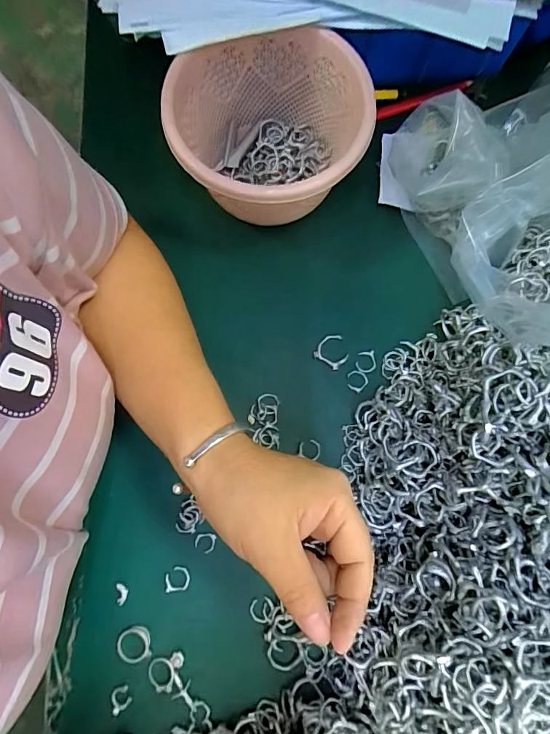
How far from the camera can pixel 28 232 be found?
7.00 inches

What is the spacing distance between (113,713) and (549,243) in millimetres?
451

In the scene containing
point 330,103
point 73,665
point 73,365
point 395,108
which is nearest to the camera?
point 73,365

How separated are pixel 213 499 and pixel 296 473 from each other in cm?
4.5

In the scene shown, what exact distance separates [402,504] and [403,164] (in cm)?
27.8

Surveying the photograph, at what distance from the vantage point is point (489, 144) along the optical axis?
0.282 meters

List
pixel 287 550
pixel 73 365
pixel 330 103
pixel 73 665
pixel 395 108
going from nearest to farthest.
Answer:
pixel 287 550 < pixel 73 365 < pixel 73 665 < pixel 330 103 < pixel 395 108

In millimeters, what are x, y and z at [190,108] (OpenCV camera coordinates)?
(-70, -214, 343)

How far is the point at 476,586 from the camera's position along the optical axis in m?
0.232

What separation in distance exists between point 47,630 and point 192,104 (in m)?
0.384

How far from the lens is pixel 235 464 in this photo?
0.217 meters

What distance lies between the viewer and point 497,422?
24.5 centimetres

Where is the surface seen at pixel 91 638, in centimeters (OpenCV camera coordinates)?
(-13.3, 19.7, 30.0)

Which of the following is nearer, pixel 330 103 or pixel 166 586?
pixel 166 586

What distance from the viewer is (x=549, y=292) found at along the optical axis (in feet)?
0.917

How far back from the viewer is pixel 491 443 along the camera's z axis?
0.826 feet

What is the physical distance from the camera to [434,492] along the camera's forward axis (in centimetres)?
27.6

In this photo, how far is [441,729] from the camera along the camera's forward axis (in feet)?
0.752

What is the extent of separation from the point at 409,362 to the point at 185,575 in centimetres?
24.0

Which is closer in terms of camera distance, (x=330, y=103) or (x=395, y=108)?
(x=330, y=103)

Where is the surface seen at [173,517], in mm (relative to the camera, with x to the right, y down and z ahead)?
(-77, 114, 315)

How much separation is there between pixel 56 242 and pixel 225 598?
267mm

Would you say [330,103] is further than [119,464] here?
Yes
